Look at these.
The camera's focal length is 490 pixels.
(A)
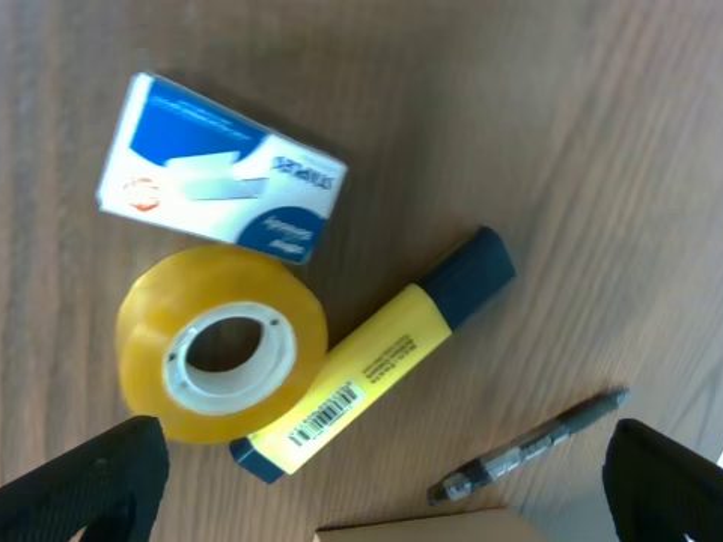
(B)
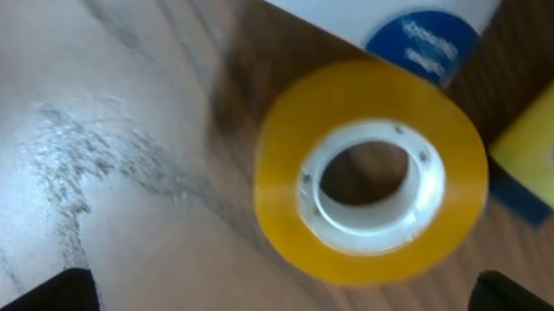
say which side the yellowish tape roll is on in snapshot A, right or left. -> left
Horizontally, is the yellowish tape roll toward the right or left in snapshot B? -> right
